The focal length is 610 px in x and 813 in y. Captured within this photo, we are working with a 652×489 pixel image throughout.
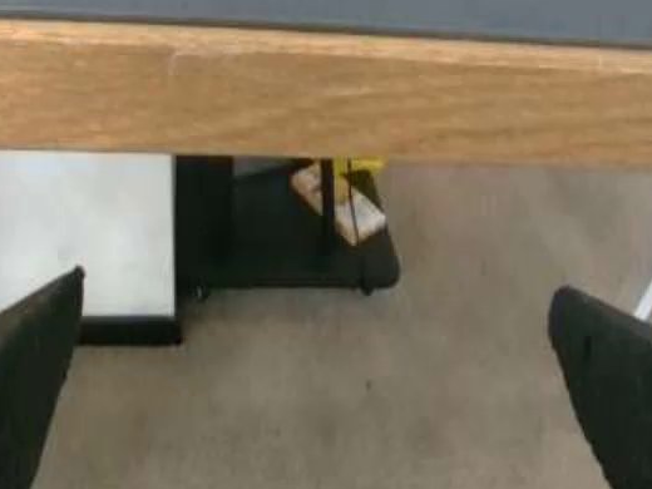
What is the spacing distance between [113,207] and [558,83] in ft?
2.957

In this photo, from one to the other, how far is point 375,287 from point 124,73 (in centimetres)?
110.0

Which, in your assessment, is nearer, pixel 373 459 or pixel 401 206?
pixel 373 459

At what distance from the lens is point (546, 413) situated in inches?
43.65

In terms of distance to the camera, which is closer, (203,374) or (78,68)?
(78,68)

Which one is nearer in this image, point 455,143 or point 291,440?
point 455,143

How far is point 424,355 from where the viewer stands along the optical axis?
45.20 inches

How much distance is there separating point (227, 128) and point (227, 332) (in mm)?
986

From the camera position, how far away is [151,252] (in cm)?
101.0

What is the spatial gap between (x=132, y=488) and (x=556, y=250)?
98.8cm

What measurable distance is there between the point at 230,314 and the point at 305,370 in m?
0.170

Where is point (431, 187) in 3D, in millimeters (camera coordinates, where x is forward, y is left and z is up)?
(1469, -240, 97)

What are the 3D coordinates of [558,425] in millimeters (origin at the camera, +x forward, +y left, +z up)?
(1093, -401, -238)

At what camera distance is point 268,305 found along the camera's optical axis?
116.6 cm

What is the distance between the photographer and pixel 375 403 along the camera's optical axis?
3.470ft

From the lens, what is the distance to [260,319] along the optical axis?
3.740ft

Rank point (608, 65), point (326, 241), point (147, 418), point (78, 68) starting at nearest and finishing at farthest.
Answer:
point (78, 68) < point (608, 65) < point (147, 418) < point (326, 241)

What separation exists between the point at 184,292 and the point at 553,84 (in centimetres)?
103.0

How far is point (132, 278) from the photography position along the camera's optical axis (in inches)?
40.33

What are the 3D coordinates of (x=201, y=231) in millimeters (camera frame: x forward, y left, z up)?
(1185, 246, 19)

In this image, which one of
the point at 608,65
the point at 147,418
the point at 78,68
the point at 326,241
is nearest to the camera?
the point at 78,68

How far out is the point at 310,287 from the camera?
119.8 centimetres

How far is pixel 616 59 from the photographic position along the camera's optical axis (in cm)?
15.7
